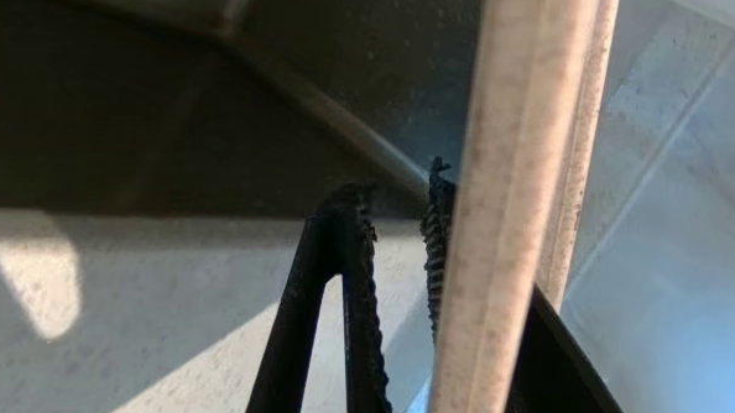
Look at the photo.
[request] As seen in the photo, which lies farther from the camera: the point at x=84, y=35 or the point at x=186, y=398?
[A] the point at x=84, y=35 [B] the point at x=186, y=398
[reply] A
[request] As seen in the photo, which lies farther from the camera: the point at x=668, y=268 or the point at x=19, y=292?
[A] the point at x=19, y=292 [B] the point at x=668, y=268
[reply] B
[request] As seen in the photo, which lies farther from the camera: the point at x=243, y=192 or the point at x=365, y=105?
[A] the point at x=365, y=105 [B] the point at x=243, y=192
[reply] A
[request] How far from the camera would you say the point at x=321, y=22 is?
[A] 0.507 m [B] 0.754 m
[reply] A
